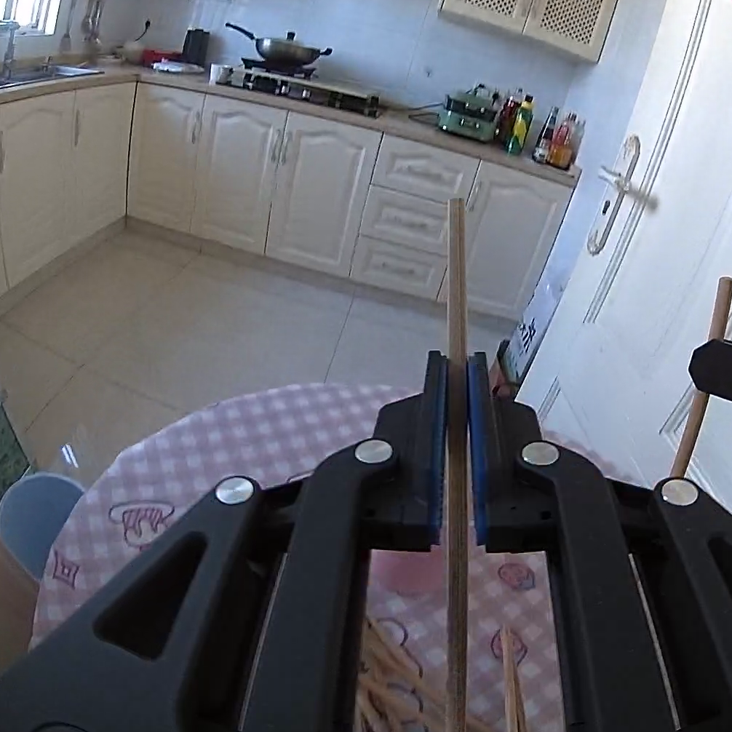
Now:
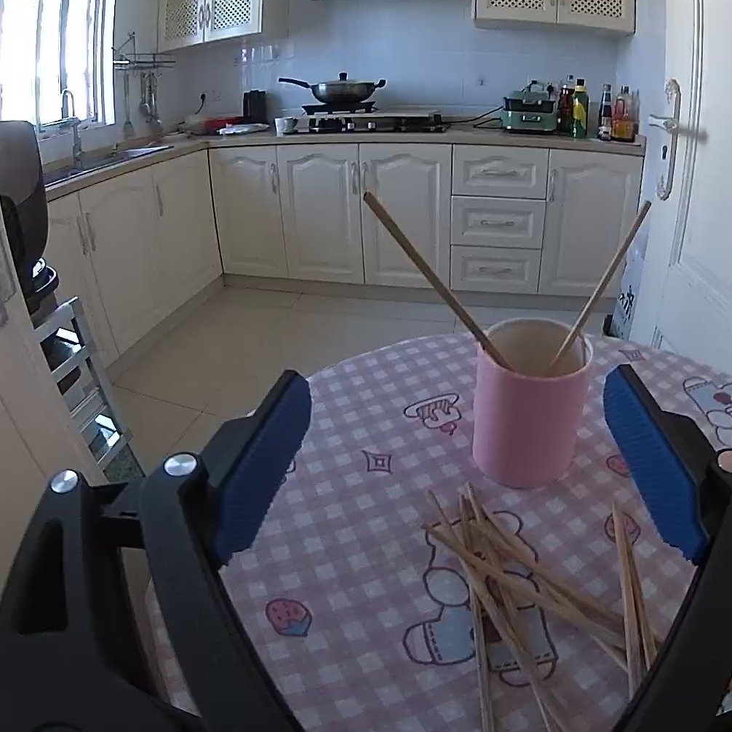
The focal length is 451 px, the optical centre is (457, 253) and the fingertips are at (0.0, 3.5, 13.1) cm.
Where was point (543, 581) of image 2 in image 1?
[427, 696]
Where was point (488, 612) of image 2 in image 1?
[372, 725]
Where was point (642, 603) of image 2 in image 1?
[524, 723]
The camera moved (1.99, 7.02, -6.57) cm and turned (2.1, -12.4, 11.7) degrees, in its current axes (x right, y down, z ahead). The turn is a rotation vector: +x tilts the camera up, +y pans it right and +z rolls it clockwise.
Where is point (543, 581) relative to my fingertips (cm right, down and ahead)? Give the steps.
In image 1: (427, 696)
Lens distortion: too large to triangulate
Depth by eye ≈ 22.1 cm
Right of the camera ≈ 5.3 cm
Down from the camera ≈ 20.4 cm
Offset = (right, down, depth) − fingertips = (5.3, 20.4, 22.1) − (0.0, 3.5, 13.1) = (5.3, 16.9, 9.0) cm
Between the fingers? no
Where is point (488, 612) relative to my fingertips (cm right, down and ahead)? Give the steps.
In image 1: (372, 725)
Lens distortion: too large to triangulate
Depth by eye ≈ 19.7 cm
Right of the camera ≈ 1.8 cm
Down from the camera ≈ 20.7 cm
Offset = (right, down, depth) − fingertips = (1.8, 20.7, 19.7) − (0.0, 3.5, 13.1) = (1.8, 17.2, 6.6) cm
Between the fingers? no
